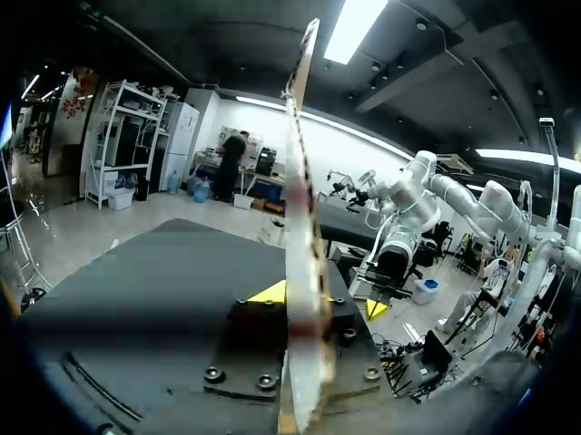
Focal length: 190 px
**So how far away from us is pixel (338, 101) in this picture (feet)?**
13.3 ft

**Pixel (136, 213): less than 5 ft from camera?**
no

**Is pixel (223, 176) or pixel (370, 355) the nearer one?**
pixel (370, 355)

